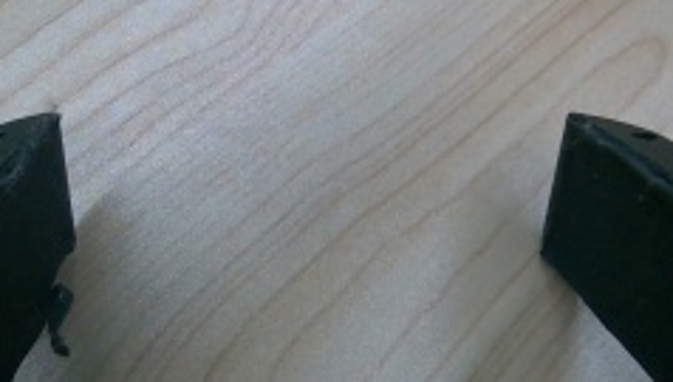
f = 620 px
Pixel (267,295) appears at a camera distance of 9.7 cm.
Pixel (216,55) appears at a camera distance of 11.3 cm.
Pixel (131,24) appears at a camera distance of 11.4 cm.
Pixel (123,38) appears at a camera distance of 11.2 cm.
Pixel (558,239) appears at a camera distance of 9.9 cm.
